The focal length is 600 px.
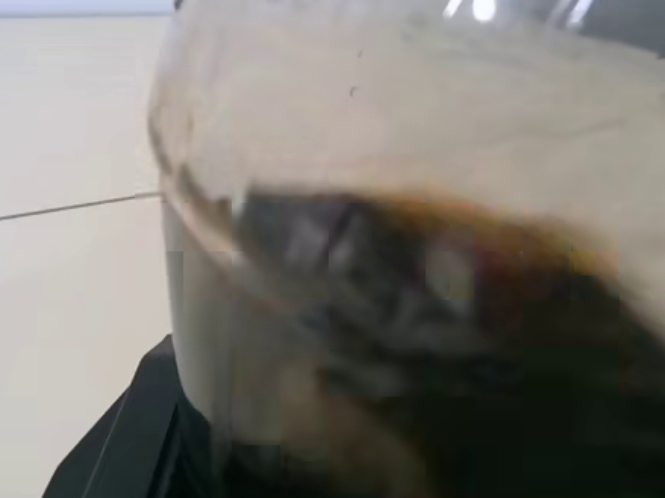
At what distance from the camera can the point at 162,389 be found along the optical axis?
0.069m

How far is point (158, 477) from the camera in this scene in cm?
6.1

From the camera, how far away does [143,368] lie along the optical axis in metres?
0.072

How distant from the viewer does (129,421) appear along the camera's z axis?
65mm

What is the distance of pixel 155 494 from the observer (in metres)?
0.060

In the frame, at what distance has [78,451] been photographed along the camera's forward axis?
0.205 ft

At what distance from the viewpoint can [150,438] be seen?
0.209 ft
